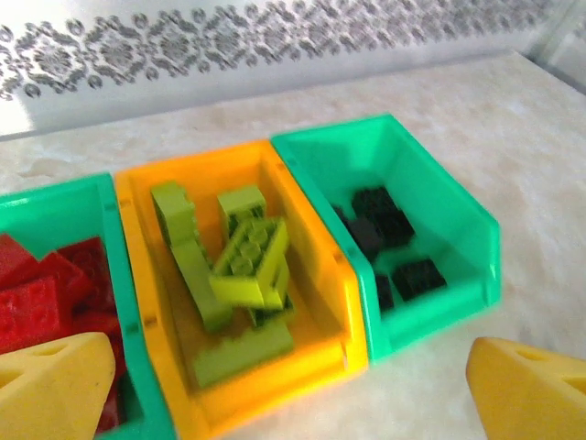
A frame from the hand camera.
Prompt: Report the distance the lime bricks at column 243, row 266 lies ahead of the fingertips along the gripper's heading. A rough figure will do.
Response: 0.12 metres

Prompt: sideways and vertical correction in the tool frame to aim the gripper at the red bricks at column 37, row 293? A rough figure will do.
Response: 0.14 metres to the left; 0.05 metres down

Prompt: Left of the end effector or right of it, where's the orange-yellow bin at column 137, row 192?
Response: Left

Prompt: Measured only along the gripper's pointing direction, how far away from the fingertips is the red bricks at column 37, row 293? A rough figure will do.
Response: 0.09 metres

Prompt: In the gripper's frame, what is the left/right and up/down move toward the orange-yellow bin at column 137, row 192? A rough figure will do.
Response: 0.11 metres to the left; 0.02 metres down

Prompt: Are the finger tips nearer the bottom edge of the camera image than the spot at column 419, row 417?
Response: No

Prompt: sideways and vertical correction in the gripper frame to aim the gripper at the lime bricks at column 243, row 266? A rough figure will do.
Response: 0.03 metres to the left; 0.05 metres down

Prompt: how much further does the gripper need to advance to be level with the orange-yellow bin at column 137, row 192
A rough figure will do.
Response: 0.17 metres

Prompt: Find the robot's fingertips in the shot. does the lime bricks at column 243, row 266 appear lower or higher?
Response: Higher

